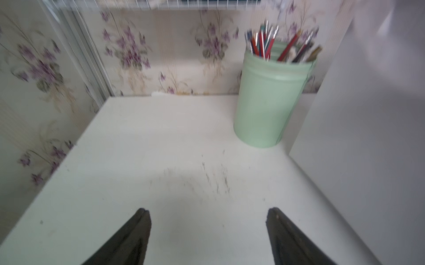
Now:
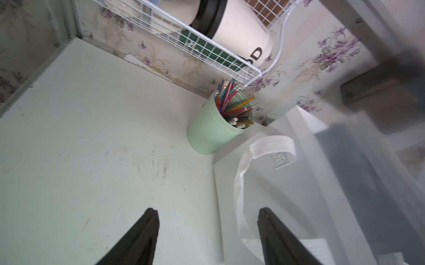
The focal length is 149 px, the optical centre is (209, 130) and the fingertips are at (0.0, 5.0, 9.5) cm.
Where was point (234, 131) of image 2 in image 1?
[298, 73]
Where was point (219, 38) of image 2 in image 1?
out of view
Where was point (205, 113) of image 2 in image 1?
[247, 79]
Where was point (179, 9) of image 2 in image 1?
out of view
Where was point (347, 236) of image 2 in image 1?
out of view
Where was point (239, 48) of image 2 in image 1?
out of view
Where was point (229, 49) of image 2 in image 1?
out of view
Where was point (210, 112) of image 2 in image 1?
[252, 71]
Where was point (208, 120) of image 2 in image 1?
[255, 83]
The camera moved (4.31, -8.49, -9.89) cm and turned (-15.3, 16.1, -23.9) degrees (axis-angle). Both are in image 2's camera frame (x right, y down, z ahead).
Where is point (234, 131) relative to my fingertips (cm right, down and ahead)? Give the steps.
Same point in image 1: (298, 73)
Lens distortion: small
With the camera's turn undone = (298, 73) rotated by (15.3, -16.1, 23.9) degrees = (277, 68)
Parallax in y = 68 - 131 = -63 px
Pixels from centre = 68 - 130 = -62 px
Depth = (focal length × move down - pixels from centre × move ahead) / parallax = (149 × (-8.49) - (-62) × (-9.89)) / (-63) = (-1265.01 - 613.18) / (-63) = -1878.19 / (-63) = 29.8 cm
Right of the camera ≈ 4.8 cm
Down from the camera ≈ 0.2 cm
Offset = (right, down, depth) - fingertips = (4.8, 0.2, 29.8) - (0.0, 5.0, 9.5) = (4.8, -4.8, 20.3) cm
Between the fingers? no
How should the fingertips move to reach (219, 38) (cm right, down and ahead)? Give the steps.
Same point in image 1: out of view, so can't triangulate
Depth ≈ 21.3 cm
Right of the camera ≈ 1.4 cm
Down from the camera ≈ -12.3 cm
Offset = (right, down, depth) - fingertips = (1.4, -12.3, 21.3) - (0.0, 5.0, 9.5) = (1.4, -17.3, 11.8) cm
Between the fingers? no
